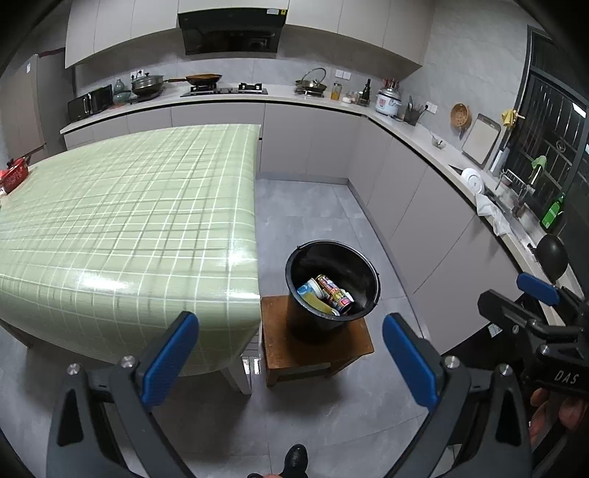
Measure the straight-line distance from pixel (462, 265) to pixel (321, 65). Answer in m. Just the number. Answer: 2.127
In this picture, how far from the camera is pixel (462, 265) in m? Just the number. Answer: 0.863
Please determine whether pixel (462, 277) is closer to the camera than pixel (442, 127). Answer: yes
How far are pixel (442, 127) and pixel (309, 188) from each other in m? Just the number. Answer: 1.395
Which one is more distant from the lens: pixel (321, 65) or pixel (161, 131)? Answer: pixel (321, 65)
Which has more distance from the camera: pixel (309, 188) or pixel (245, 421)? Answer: pixel (309, 188)
